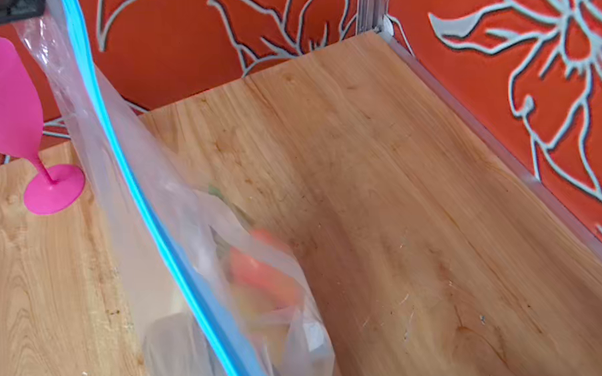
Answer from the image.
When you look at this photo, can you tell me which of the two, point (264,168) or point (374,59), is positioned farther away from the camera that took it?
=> Point (374,59)
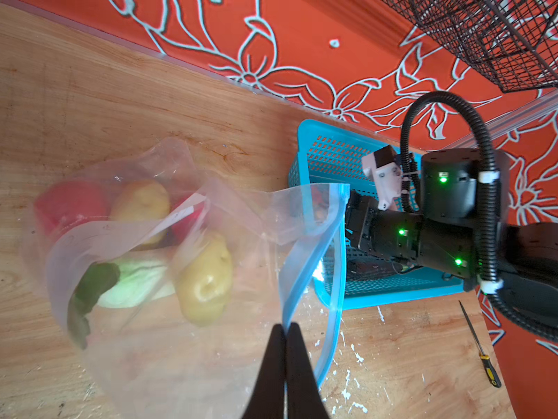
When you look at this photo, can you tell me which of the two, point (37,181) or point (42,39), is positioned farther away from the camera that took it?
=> Point (42,39)
